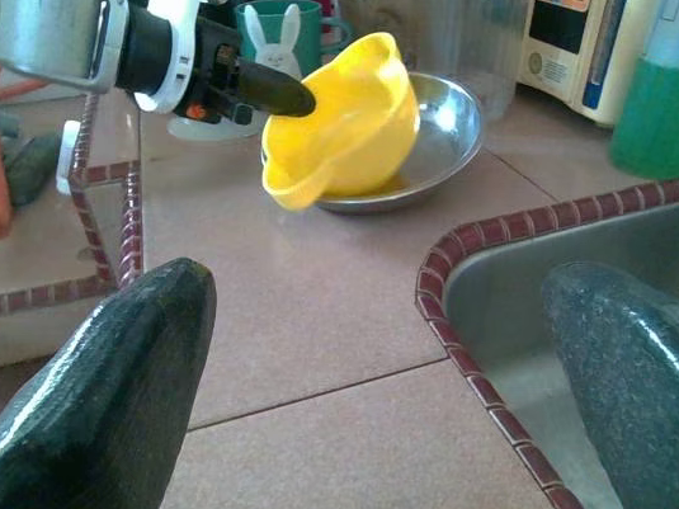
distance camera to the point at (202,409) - 230 millimetres.
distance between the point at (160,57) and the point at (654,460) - 311 millimetres.
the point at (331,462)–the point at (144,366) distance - 158 millimetres.
